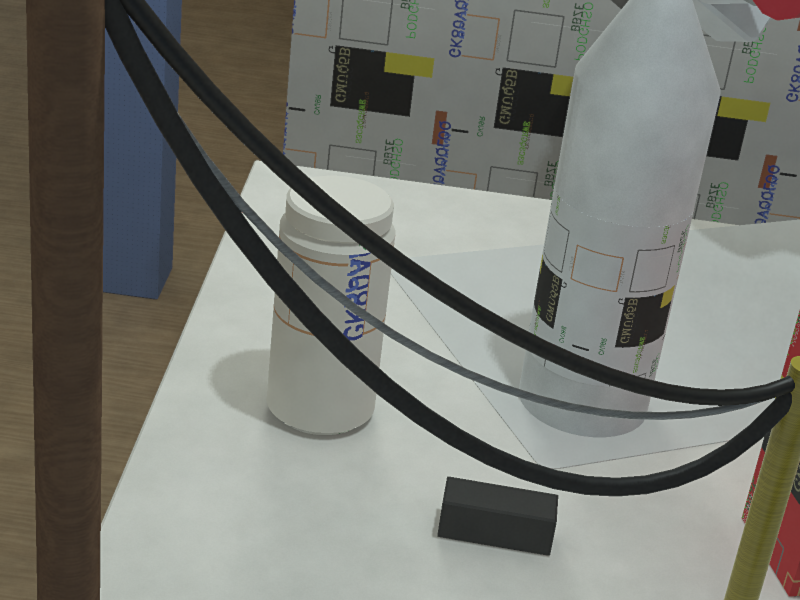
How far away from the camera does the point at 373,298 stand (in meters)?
0.89

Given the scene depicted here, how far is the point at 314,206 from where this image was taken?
53.1 cm

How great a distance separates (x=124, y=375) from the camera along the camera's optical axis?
93.09 inches

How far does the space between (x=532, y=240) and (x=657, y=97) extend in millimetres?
364

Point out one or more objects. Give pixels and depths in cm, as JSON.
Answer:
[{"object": "block", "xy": [498, 516], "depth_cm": 84.4}]

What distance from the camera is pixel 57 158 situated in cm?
48.0

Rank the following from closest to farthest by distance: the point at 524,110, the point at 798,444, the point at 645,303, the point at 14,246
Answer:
the point at 798,444 < the point at 645,303 < the point at 524,110 < the point at 14,246

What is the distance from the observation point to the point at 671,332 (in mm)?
1096

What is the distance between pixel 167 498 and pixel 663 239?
13.21 inches

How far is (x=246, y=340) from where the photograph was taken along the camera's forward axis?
1.02 metres

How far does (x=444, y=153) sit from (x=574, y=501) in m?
0.72

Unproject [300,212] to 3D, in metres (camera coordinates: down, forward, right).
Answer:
(-0.051, 0.865, -0.058)

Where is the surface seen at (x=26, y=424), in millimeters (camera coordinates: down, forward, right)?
(188, 2221, -563)

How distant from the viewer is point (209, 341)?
1.02 meters

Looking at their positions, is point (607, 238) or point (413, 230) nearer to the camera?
point (607, 238)

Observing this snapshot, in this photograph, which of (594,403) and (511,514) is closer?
(511,514)

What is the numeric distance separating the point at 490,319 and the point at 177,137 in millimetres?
152

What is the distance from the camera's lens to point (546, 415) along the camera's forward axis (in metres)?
0.97
